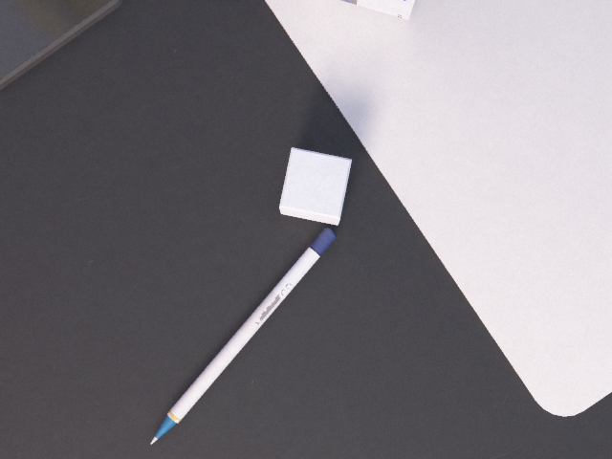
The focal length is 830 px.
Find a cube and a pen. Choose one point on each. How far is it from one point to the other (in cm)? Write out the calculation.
Cube: at (315, 185), depth: about 38.2 cm
Pen: at (246, 331), depth: about 39.6 cm
Offset in the image plane: about 7.6 cm
Depth offset = 39.6 - 38.2 = 1.4 cm
Distance = sqrt(offset in the image plane^2 + depth offset^2) = sqrt(7.6^2 + 1.4^2) = 7.7 cm
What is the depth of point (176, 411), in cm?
39.3
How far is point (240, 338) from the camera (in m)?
0.40
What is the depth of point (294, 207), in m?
0.38
